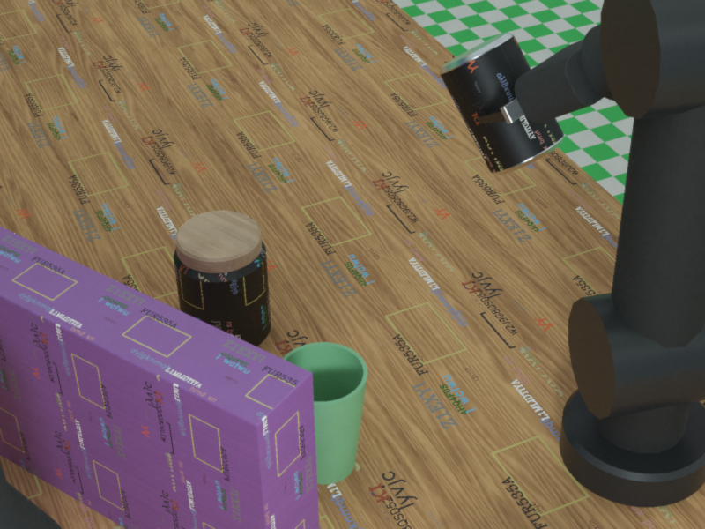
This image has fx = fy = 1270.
camera-to-spot at (562, 382) distance (centimeters): 103
3D distance between the can at pixel (491, 90) and the jar at pixel (224, 273) (centimeters): 29
closest to lens, the can at pixel (491, 90) or the cup at pixel (337, 415): cup
